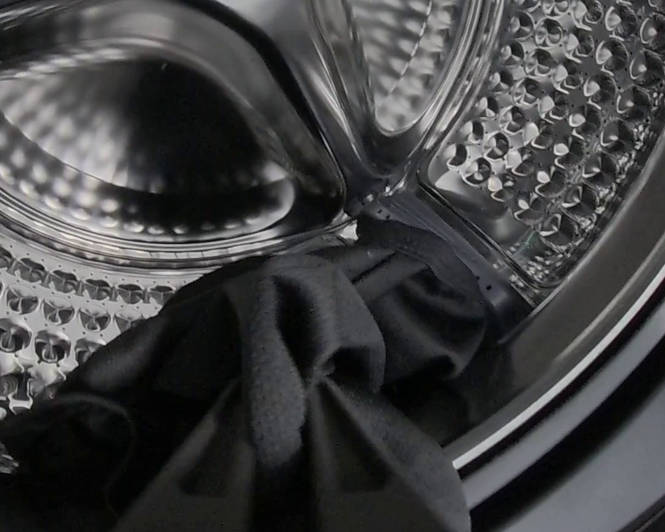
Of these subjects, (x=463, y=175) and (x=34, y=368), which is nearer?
(x=34, y=368)

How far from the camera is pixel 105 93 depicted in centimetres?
15.2

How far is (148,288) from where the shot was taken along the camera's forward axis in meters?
0.242

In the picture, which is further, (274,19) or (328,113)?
(328,113)

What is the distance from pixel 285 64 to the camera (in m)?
0.181

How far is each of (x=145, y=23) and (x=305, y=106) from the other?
12.3cm

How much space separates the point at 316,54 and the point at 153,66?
109 mm

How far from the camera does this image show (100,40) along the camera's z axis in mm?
124

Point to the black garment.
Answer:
(263, 350)

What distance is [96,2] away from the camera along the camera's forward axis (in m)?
0.106

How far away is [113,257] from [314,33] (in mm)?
234

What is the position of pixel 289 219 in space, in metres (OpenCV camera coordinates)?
(-0.040, -0.044, 0.299)

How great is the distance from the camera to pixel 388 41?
213 mm

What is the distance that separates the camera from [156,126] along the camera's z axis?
0.614 ft

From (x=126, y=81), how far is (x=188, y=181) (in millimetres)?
97

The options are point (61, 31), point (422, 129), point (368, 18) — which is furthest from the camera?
point (422, 129)

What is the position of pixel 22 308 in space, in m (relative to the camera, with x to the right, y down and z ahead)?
(-0.200, 0.039, 0.153)

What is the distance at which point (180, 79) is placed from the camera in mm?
165
